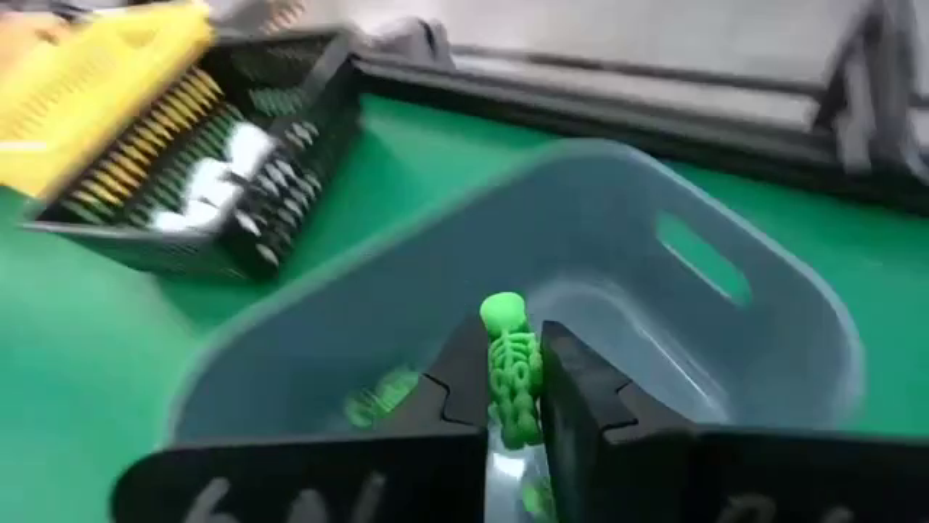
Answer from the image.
hand lateral shift for the grey-blue bin at (755,311) (cm):
right: 6.2
finger-to-green skeleton trinket at (508,365) gap (cm):
1.9
the grey-blue bin at (755,311) offset from fingertips along pointing direction (cm):
1.0
